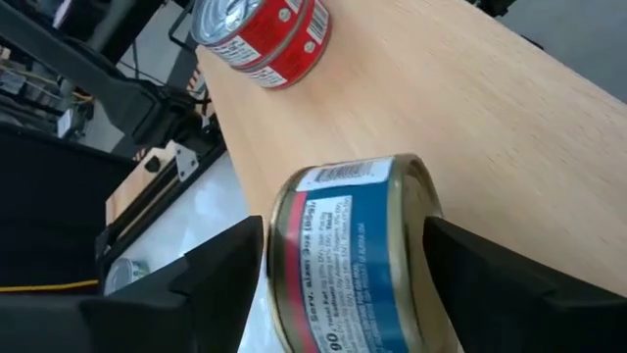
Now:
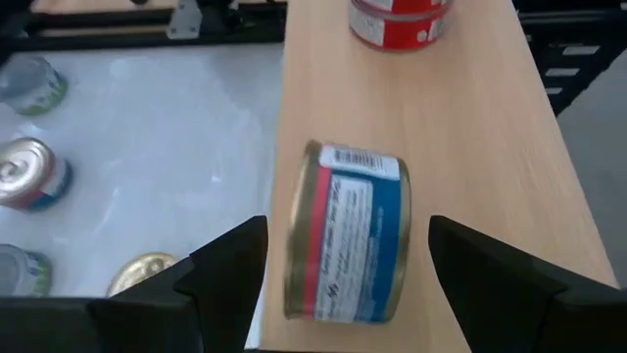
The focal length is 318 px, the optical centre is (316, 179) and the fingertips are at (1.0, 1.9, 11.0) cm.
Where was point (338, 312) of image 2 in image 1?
out of view
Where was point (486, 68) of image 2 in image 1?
[386, 20]
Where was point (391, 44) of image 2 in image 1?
[292, 74]
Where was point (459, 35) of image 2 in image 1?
[345, 13]
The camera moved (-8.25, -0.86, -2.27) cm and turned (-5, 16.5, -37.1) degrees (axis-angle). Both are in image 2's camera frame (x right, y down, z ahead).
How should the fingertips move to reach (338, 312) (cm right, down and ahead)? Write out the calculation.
Same point in image 1: out of view, so can't triangulate
Depth by eye: about 13.1 cm
Right of the camera = (x - centre x) * depth / focal length = (338 - 316) * 13.1 / 318 = 0.9 cm
Down from the camera = (y - centre y) * depth / focal length = (312 - 179) * 13.1 / 318 = 5.5 cm
Offset = (right, down, depth) - fingertips = (0.9, 5.5, 13.1) - (1.0, 1.9, 11.0) = (-0.1, 3.6, 2.1) cm
Between the fingers? no
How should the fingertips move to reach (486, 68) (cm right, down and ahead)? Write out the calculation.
Same point in image 1: (386, 20)
Lens distortion: small
Without the rotation = (386, 20) rotated by (5, -16.5, 37.1) degrees = (388, 43)
Shift in x = 388 - 486 = -98 px
Pixels from centre = 388 - 316 = 72 px
Depth = (focal length * move right - pixels from centre * move ahead) / shift = (318 * (-8.25) - 72 * (-2.27)) / (-98) = (-2623.5 - (-163.44)) / (-98) = -2460.06 / (-98) = 25.1 cm
Right of the camera: about 13.6 cm
Down from the camera: about -8.9 cm
Offset = (right, down, depth) - fingertips = (13.6, -8.9, 25.1) - (1.0, 1.9, 11.0) = (12.6, -10.8, 14.1) cm
Between the fingers? no
